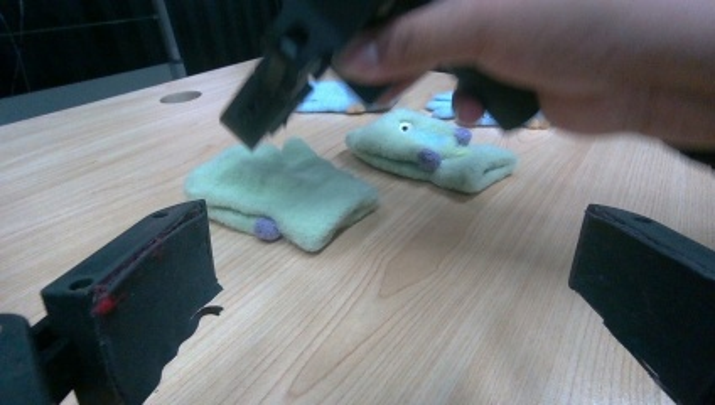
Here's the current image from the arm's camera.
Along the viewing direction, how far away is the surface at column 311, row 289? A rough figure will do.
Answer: about 18 cm
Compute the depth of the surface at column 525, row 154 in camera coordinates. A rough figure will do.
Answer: about 29 cm
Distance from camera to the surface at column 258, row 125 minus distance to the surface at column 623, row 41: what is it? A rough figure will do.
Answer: about 7 cm
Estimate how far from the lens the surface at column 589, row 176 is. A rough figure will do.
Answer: about 26 cm
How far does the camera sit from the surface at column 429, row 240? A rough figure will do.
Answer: about 21 cm
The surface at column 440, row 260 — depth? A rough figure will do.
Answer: about 19 cm
